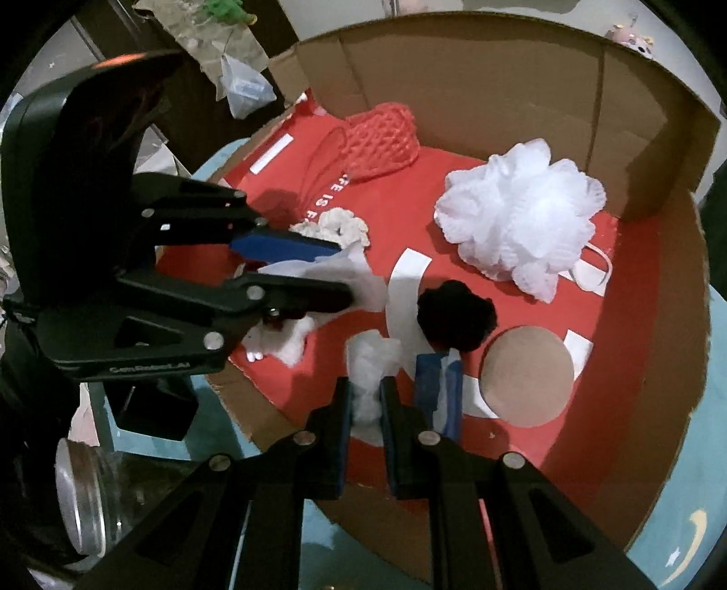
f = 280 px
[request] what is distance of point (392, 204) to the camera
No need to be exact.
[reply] Around 21 cm
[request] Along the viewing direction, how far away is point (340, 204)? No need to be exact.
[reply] Around 23 cm
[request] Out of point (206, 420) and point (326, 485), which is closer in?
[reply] Point (326, 485)
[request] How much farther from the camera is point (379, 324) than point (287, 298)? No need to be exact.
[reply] Around 5 cm
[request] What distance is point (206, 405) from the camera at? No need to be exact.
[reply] Around 19 cm
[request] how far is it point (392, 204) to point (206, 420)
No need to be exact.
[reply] Around 23 cm
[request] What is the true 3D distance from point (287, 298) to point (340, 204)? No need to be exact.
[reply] Around 14 cm
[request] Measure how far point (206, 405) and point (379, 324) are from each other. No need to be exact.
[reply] Around 15 cm
